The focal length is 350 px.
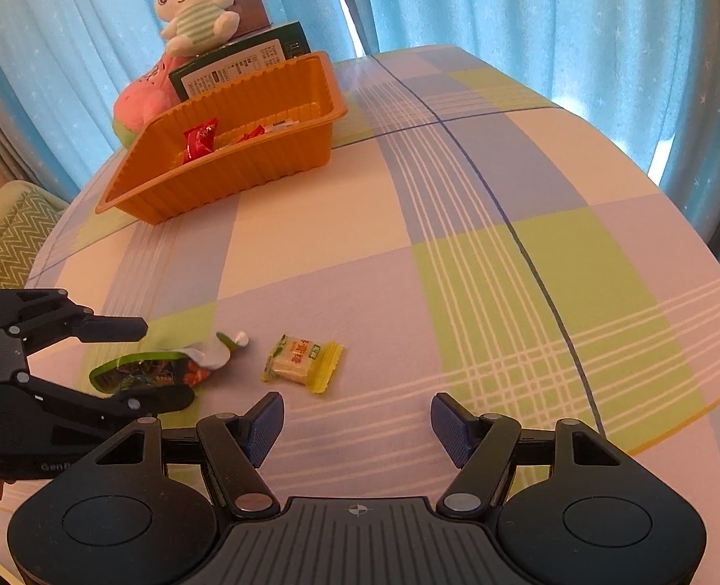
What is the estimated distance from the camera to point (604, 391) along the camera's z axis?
0.488ft

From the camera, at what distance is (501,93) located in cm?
37.7

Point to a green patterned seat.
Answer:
(11, 228)

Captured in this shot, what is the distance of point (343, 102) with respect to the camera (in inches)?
11.00

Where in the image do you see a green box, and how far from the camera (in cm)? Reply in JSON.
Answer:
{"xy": [244, 65], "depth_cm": 41.0}

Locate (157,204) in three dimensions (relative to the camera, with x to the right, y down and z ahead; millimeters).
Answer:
(-207, -93, 317)

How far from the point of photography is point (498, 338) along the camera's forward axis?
18.4 centimetres

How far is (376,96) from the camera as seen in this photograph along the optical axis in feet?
1.406

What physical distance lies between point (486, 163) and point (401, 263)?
13.7 centimetres

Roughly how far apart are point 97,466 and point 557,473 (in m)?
0.098

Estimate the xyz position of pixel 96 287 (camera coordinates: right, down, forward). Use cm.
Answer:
(-28.2, -1.0, 30.7)

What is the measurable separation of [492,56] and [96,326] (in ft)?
2.785

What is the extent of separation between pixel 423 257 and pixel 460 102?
0.854 feet

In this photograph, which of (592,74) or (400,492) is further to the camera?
(592,74)

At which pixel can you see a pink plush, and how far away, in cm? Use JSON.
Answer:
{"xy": [139, 99], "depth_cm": 45.6}

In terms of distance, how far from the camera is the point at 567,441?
0.231ft

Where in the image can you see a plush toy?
(197,19)

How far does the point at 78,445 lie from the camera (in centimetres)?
10.7

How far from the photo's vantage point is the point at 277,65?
15.26 inches

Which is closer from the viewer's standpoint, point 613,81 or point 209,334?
point 209,334

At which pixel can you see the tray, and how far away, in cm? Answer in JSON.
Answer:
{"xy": [282, 143], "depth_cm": 29.1}

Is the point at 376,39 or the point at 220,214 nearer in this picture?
the point at 220,214
